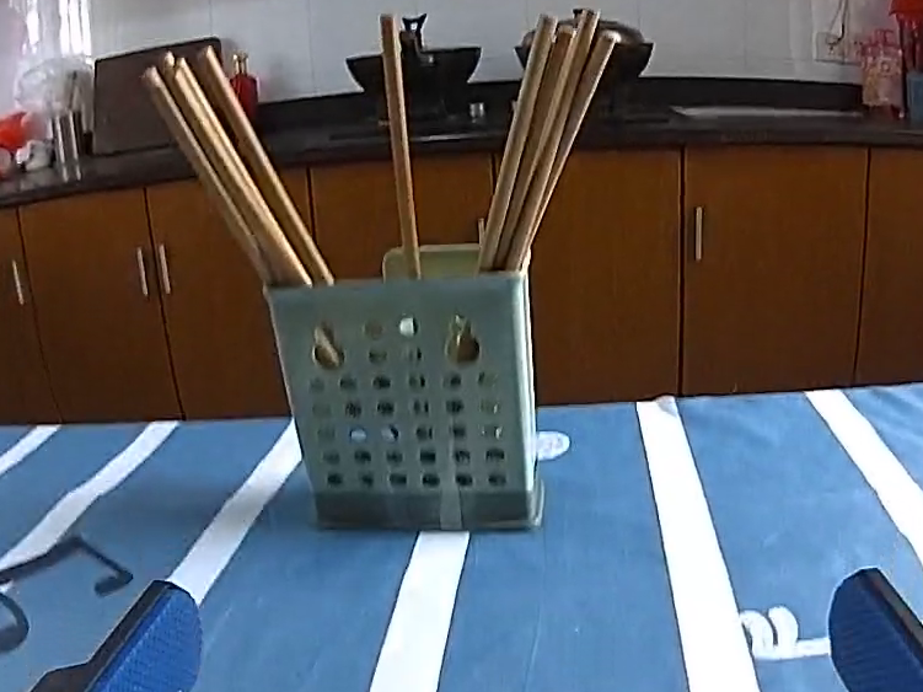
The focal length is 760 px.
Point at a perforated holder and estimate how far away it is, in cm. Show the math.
Location: (412, 401)
Edge pixels: (395, 251), (413, 528)
Size in the image = sqrt((413 - 395)**2 + (528 - 251)**2) = 278 px
Real size ~ 15.4 cm
Distance from the camera = focal length * real size / size in the image = 760 * 15.4 / 278 = 42.1 cm
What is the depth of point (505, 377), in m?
0.376
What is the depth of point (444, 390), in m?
0.381
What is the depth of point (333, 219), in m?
1.501
